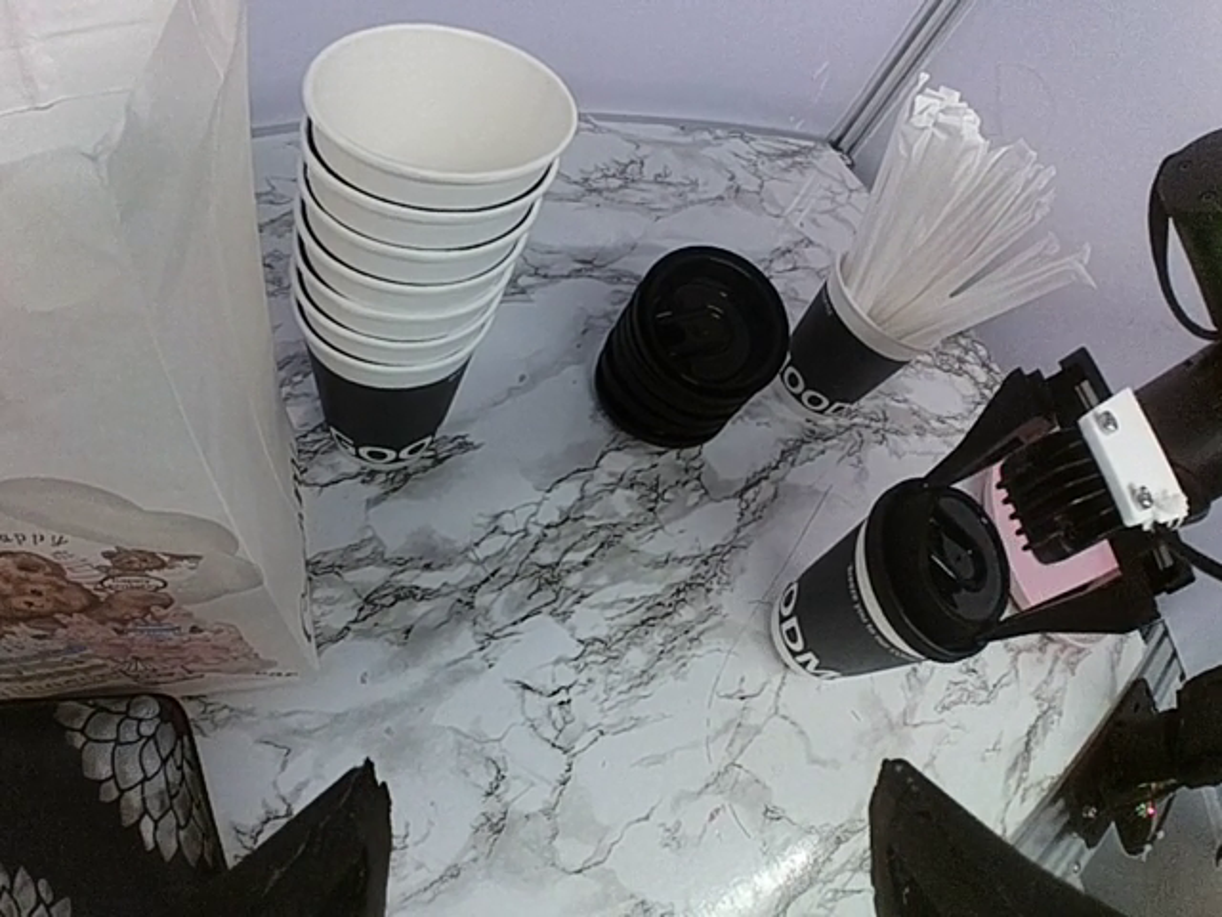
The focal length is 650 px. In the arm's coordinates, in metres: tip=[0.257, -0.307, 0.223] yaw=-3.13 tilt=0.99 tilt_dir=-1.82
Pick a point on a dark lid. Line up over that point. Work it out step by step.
Dark lid: pixel (936, 553)
Going straight down, the gripper lands at: (466, 798)
Offset right in the picture ~ 0.172 m
Offset up in the picture ~ 0.093 m
Picture right, in the arm's axes = (cos(yaw), sin(yaw)) = (cos(-3.13), sin(-3.13)) = (-1.000, -0.012)
Picture up, in the arm's axes = (-sin(yaw), cos(yaw)) = (0.012, -1.000)
Move = offset right * picture right + offset up * picture up = 0.172 * (-1.000, -0.012) + 0.093 * (0.012, -1.000) = (-0.171, -0.095) m
Target = tip + move = (0.257, -0.307) + (-0.171, -0.095) = (0.086, -0.402) m
Distance to move = sqrt((-0.171)**2 + (-0.095)**2) = 0.196 m
Lined up before the move (within 0.02 m)? 0.196 >= 0.02, so no
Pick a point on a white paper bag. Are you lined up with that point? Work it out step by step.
White paper bag: pixel (155, 572)
Going straight down, the gripper lands at: (466, 798)
Offset right in the picture ~ -0.105 m
Offset up in the picture ~ 0.046 m
Picture right, in the arm's axes = (cos(yaw), sin(yaw)) = (cos(-3.13), sin(-3.13)) = (-1.000, -0.012)
Picture up, in the arm's axes = (-sin(yaw), cos(yaw)) = (0.012, -1.000)
Move = offset right * picture right + offset up * picture up = -0.105 * (-1.000, -0.012) + 0.046 * (0.012, -1.000) = (0.106, -0.045) m
Target = tip + move = (0.257, -0.307) + (0.106, -0.045) = (0.363, -0.352) m
Distance to move = sqrt(0.106**2 + (-0.045)**2) = 0.115 m
Lined up (within 0.02 m)? 0.115 >= 0.02, so no
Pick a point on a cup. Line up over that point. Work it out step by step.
Cup: pixel (842, 354)
Going straight down, the gripper lands at: (466, 798)
Offset right in the picture ~ 0.203 m
Offset up in the picture ~ 0.257 m
Picture right, in the arm's axes = (cos(yaw), sin(yaw)) = (cos(-3.13), sin(-3.13)) = (-1.000, -0.012)
Picture up, in the arm's axes = (-sin(yaw), cos(yaw)) = (0.012, -1.000)
Move = offset right * picture right + offset up * picture up = 0.203 * (-1.000, -0.012) + 0.257 * (0.012, -1.000) = (-0.200, -0.259) m
Target = tip + move = (0.257, -0.307) + (-0.200, -0.259) = (0.057, -0.566) m
Distance to move = sqrt((-0.200)**2 + (-0.259)**2) = 0.327 m
Lined up before the move (within 0.02 m)? 0.327 >= 0.02, so no
